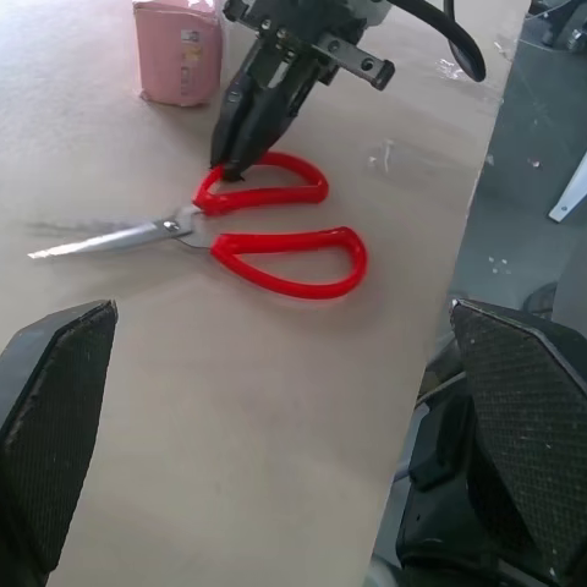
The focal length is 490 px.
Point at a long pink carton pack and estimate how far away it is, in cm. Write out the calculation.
Pixel: (179, 31)
Edges: (140, 53), (220, 53)
Apparent span = 220 - 140 = 80 px
True span: about 4.7 cm
Distance = focal length * true span / apparent span = 490 * 4.7 / 80 = 28.8 cm
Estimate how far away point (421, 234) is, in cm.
26.4
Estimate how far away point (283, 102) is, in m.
0.249
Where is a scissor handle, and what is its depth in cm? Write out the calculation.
Pixel: (230, 245)
Edges: (230, 269), (367, 260)
Apparent span = sqrt((367 - 230)^2 + (269 - 260)^2) = 137 px
True span: about 6.8 cm
Distance = focal length * true span / apparent span = 490 * 6.8 / 137 = 24.3 cm
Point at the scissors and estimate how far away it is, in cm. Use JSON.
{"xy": [179, 226], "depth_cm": 24.2}
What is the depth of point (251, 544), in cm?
16.0
